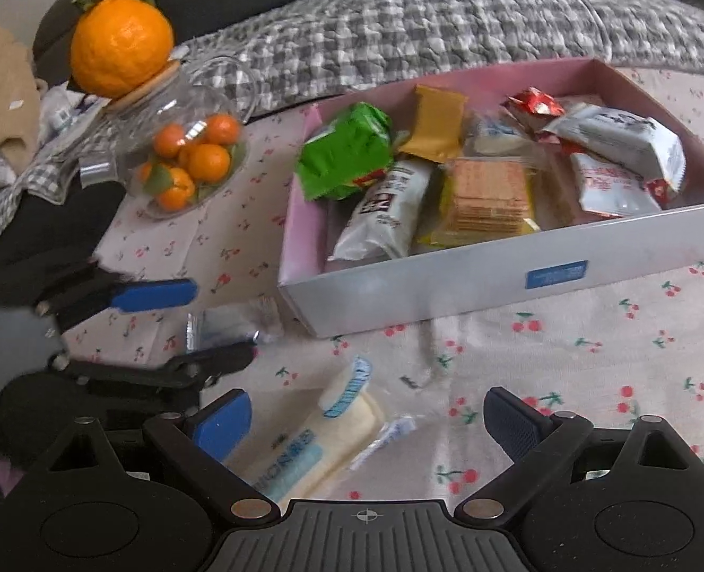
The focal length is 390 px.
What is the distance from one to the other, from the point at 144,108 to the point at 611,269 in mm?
363

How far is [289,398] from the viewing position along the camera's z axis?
0.192 meters

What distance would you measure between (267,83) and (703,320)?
0.426 metres

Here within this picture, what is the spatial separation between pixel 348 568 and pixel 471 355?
0.464 ft

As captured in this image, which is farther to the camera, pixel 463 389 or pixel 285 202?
pixel 285 202

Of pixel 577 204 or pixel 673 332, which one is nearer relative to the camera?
pixel 673 332

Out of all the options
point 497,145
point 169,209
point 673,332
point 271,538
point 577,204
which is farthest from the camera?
point 169,209

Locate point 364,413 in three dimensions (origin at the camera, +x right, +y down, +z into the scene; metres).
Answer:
(0.005, 0.052, 0.157)

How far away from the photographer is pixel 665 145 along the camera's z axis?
15.3 centimetres

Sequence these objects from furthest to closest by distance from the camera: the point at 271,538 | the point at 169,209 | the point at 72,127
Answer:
the point at 72,127
the point at 169,209
the point at 271,538

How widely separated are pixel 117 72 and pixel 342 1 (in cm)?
40.2

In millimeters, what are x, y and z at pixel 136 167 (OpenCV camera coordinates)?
(-203, -113, 322)

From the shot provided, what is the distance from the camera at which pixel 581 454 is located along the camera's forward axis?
7.1 centimetres

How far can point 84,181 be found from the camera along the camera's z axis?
0.299 m

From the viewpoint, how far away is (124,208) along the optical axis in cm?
40.4

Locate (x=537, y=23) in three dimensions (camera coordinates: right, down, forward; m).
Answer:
(0.179, -0.262, 0.296)

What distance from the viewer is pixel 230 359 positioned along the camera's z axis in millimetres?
190

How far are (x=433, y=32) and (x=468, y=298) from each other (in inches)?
11.60

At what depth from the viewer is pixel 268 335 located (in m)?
0.221

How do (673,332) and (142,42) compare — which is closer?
(673,332)

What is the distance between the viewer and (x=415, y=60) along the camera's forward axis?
33.0 centimetres

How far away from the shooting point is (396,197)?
21.2 cm

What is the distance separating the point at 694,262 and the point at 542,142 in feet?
0.373
